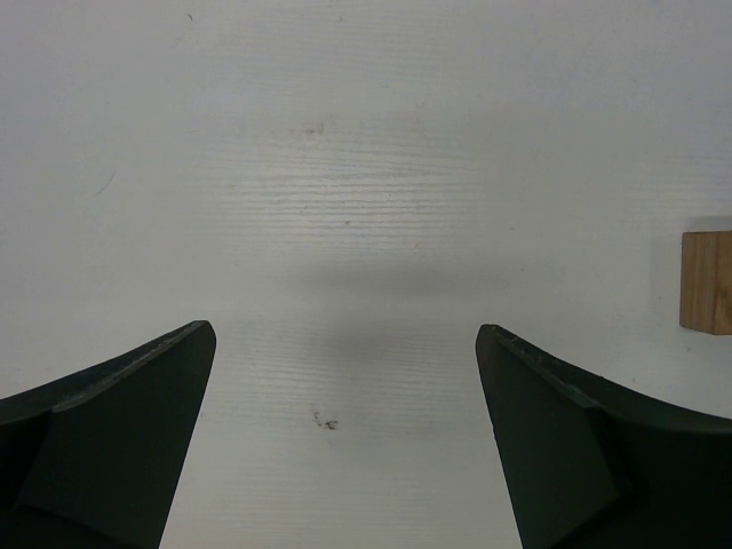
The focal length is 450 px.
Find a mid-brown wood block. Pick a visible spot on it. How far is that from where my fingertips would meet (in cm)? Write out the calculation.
Where the fingertips would meet: pixel (345, 332), depth: about 14.9 cm
Mid-brown wood block: pixel (705, 251), depth: about 25.3 cm
Ahead = object depth - fingertip depth = 25.3 - 14.9 = 10.4 cm
Right of the fingertips: about 20.2 cm
Down from the fingertips: about -3.5 cm
Total distance = sqrt(ahead^2 + right^2 + down^2) = sqrt(10.4^2 + 20.2^2 + (-3.5)^2) = 23.0 cm
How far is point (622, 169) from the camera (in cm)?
27.1
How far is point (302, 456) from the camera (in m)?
0.290
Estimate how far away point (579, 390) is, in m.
0.088
